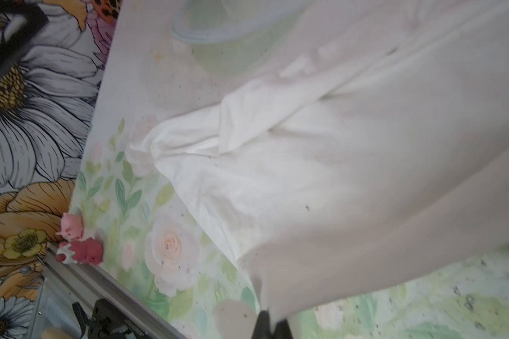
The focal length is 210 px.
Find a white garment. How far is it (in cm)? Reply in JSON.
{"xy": [394, 156], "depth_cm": 20.8}
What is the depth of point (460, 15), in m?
0.198
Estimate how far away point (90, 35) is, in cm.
42.7
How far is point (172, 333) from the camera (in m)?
0.309
